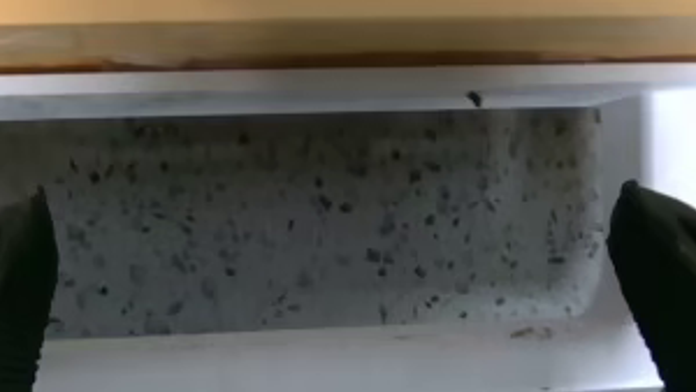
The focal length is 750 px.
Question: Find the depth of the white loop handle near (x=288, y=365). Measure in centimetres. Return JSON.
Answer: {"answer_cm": 12.6}

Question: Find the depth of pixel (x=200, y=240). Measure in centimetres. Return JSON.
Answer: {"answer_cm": 16.4}

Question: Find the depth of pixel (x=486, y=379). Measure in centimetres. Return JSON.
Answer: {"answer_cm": 13.1}

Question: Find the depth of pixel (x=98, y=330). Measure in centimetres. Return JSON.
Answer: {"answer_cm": 16.0}

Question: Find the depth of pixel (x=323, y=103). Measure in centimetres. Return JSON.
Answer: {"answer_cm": 12.5}

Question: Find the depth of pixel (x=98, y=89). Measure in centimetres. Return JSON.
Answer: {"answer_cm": 11.0}

